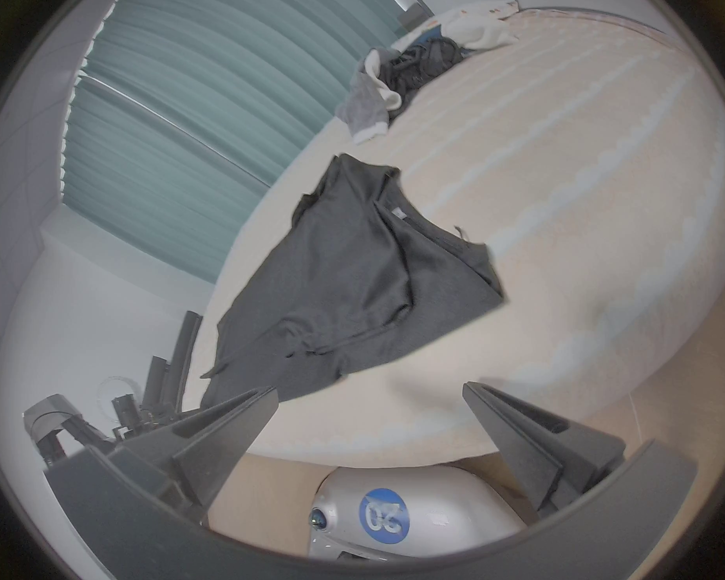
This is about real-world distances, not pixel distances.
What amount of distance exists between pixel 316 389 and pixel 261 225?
79.0 cm

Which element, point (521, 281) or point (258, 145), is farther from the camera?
point (258, 145)

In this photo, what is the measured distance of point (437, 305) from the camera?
0.124 meters

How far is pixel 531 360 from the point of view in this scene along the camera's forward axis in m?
0.082

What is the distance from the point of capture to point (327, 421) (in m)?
0.161

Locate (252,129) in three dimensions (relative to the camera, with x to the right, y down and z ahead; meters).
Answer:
(-0.828, -1.198, 1.161)

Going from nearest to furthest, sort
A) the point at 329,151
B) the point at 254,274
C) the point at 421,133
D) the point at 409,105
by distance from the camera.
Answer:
the point at 421,133 → the point at 409,105 → the point at 254,274 → the point at 329,151

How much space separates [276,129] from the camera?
1206 millimetres

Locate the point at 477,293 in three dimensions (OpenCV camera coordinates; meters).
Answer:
(0.067, 0.002, 0.110)

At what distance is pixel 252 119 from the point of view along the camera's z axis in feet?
3.614

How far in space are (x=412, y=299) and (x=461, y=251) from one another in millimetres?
47

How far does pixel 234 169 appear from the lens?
1353 mm

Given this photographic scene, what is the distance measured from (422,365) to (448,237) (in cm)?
9.2

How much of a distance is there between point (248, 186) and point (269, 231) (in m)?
1.349

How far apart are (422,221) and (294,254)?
234 millimetres

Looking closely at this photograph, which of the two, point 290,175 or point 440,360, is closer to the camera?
point 440,360

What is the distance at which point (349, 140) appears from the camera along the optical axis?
1.479 ft

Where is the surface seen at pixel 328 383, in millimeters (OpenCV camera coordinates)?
(-30, 82, 168)

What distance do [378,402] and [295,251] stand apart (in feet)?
0.909

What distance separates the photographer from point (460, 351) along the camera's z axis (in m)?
0.109

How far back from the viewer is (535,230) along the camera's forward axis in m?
0.099

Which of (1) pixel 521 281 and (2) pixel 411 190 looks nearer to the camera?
(1) pixel 521 281

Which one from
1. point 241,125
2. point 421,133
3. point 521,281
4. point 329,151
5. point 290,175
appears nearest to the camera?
point 521,281
